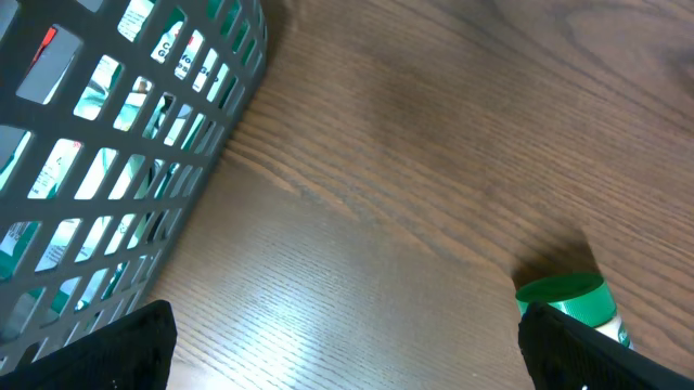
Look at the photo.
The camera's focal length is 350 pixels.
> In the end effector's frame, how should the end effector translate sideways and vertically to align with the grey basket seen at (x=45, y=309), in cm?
Move the gripper 15.5 cm left and 5.8 cm down.
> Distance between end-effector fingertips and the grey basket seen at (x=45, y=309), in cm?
The gap is 17.7 cm.
